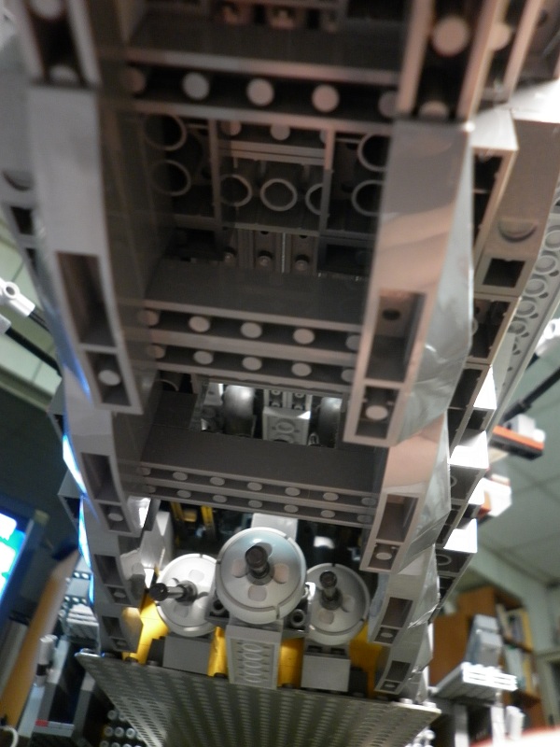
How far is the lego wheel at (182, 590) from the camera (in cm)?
20.5
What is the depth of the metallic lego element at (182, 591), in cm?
20.5
